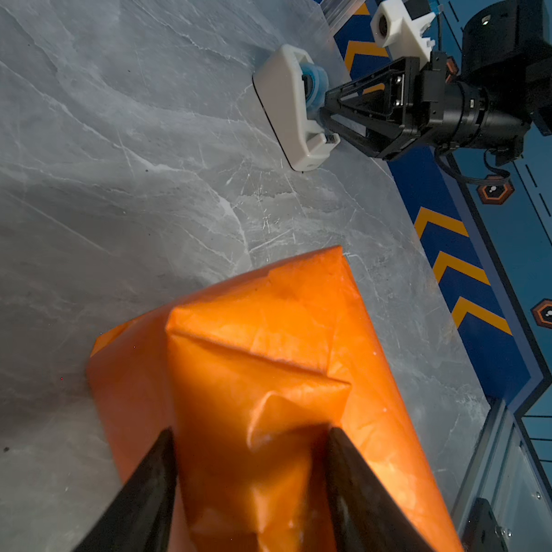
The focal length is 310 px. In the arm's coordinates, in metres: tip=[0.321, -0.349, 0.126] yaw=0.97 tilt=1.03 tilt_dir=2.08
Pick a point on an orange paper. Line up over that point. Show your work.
Orange paper: at (255, 363)
Spot straight below the gripper: (249, 449)
Offset right in the image ~ -0.012 m
Offset up in the image ~ 0.022 m
Image right, in the arm's axes = (cos(yaw), sin(yaw)) = (cos(0.97), sin(0.97)) = (0.565, 0.825)
Image up, in the arm's axes = (-sin(yaw), cos(yaw)) = (-0.825, 0.565)
Move = offset right * image right + offset up * image up = -0.012 * (0.565, 0.825) + 0.022 * (-0.825, 0.565) = (-0.025, 0.003) m
Goal = tip + move = (0.321, -0.349) + (-0.025, 0.003) = (0.296, -0.346) m
Length of the move = sqrt((-0.025)**2 + 0.003**2) = 0.025 m
Lined up to begin with (within 0.02 m)? 0.025 >= 0.02, so no
